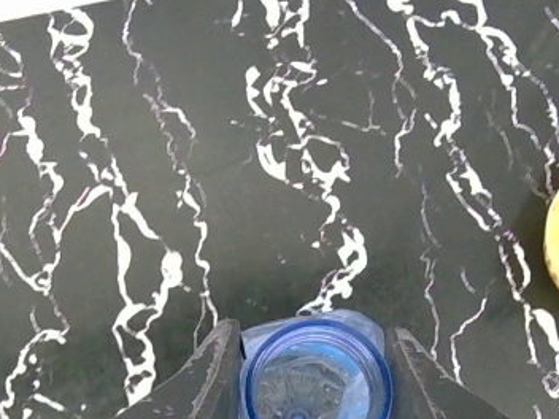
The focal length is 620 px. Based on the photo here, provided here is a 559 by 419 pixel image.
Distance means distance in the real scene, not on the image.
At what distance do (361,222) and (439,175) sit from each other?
0.060m

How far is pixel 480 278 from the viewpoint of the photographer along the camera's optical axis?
36.8cm

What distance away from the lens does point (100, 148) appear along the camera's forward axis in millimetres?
386

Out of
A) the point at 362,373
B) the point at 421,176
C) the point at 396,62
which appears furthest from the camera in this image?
the point at 396,62

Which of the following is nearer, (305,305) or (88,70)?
(305,305)

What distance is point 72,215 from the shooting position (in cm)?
37.2

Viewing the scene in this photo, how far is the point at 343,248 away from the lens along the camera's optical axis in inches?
14.61

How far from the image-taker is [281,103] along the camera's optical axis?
40.1cm

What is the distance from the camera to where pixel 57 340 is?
1.140ft

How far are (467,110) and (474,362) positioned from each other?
16.4cm

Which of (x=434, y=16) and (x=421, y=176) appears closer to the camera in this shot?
(x=421, y=176)

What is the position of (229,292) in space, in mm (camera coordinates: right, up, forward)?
(-28, -48, 360)

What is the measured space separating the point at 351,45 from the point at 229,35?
8.0cm

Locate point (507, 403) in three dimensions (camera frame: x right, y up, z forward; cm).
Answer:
(13.2, -11.3, 34.4)

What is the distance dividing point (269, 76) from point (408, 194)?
0.117 metres

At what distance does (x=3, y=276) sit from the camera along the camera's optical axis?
359 mm

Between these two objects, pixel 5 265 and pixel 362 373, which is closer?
pixel 362 373

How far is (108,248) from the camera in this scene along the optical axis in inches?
14.41

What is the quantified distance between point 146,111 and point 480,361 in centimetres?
25.2

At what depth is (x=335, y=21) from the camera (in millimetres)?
423

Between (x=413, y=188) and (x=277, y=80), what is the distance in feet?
0.365

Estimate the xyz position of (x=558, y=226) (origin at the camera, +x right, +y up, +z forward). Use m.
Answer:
(0.167, -0.010, 0.360)

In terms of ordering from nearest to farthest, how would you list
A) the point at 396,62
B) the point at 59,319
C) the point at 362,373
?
the point at 362,373, the point at 59,319, the point at 396,62
